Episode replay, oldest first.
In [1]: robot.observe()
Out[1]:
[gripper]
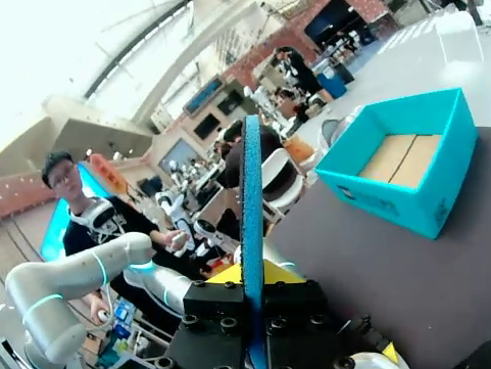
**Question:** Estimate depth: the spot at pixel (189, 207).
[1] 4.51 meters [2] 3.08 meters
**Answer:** [2] 3.08 meters

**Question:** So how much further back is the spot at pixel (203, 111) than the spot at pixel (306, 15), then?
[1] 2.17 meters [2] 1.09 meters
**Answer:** [1] 2.17 meters

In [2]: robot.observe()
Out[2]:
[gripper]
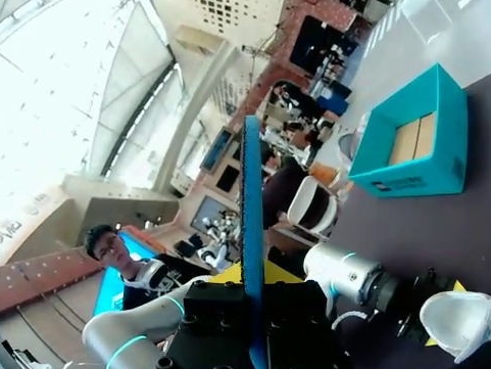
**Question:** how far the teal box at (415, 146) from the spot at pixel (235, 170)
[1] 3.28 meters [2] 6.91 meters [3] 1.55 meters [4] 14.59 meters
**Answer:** [2] 6.91 meters

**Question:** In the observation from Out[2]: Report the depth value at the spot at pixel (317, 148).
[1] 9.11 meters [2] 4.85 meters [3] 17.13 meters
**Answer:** [2] 4.85 meters

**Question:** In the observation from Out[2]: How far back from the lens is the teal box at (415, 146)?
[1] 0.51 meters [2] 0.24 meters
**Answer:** [1] 0.51 meters

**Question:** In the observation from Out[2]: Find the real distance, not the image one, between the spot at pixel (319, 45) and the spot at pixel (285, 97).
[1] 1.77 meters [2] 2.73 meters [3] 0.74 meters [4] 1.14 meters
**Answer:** [2] 2.73 meters

